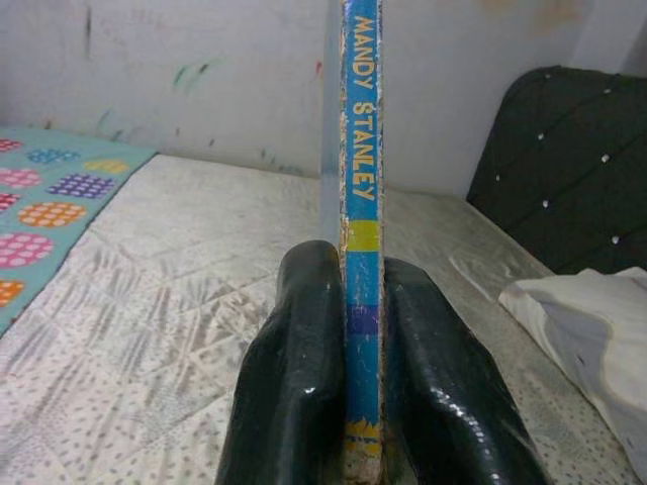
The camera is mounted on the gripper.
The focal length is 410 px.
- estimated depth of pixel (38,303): 26.3 inches
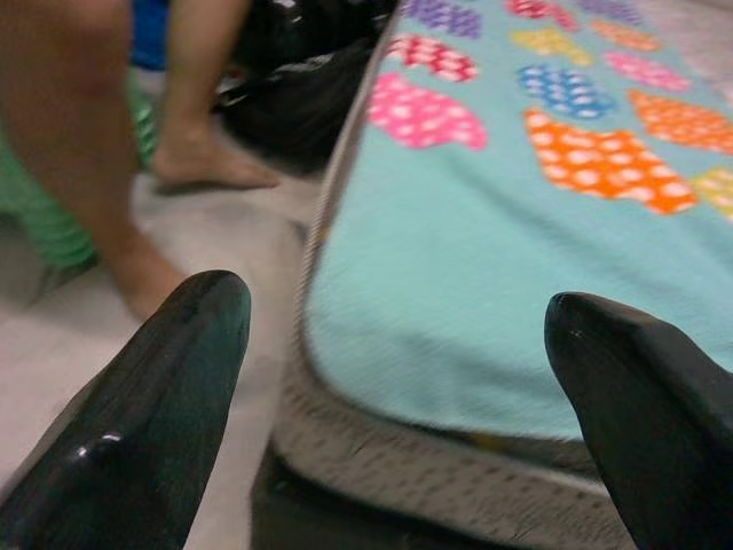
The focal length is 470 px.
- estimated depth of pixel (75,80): 15.8 inches
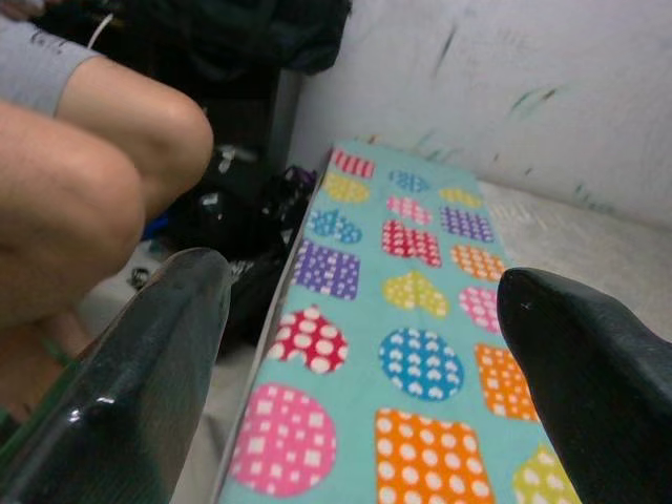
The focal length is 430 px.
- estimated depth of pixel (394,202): 42.8 inches
